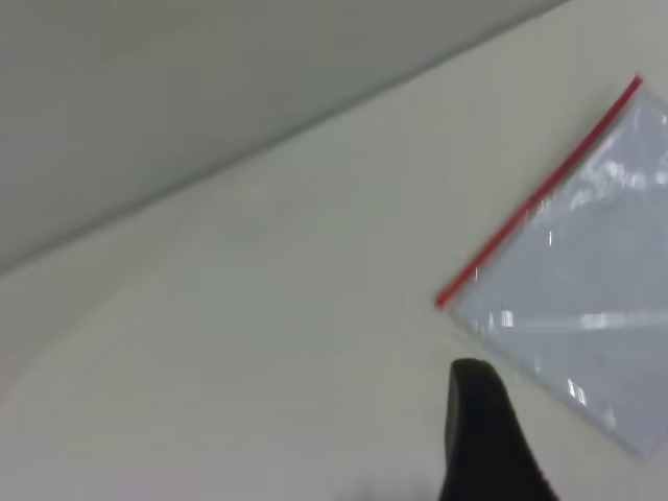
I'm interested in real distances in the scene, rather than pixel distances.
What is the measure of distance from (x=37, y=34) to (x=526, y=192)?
1.566 ft

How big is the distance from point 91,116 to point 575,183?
0.482 metres

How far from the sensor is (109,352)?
67.0 centimetres

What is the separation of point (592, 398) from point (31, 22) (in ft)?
1.837

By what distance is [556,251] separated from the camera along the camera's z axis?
25.66 inches

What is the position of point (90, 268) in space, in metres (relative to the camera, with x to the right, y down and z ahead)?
(-0.276, 0.012, 0.708)

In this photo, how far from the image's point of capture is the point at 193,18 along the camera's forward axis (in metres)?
0.529

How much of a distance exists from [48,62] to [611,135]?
549 millimetres

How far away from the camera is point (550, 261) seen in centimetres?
64.9

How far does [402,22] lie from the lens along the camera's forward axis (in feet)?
2.177

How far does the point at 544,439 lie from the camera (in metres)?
0.589

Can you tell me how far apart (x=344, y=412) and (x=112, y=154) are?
339 millimetres

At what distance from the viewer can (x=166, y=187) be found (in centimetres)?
72.2

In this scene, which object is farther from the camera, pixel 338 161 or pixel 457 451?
pixel 338 161

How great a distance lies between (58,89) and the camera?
0.526 metres

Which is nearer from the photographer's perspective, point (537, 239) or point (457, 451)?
point (457, 451)

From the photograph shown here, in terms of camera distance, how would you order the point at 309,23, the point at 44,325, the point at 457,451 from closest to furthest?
the point at 457,451, the point at 309,23, the point at 44,325

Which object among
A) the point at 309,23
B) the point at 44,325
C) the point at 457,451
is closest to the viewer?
the point at 457,451

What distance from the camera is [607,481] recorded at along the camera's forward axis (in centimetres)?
57.1

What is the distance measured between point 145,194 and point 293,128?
0.182m

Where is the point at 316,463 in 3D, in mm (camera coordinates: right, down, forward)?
(-23, 194, 604)

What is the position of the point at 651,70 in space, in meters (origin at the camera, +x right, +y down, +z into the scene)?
(0.345, -0.209, 0.717)

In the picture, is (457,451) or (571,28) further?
(571,28)
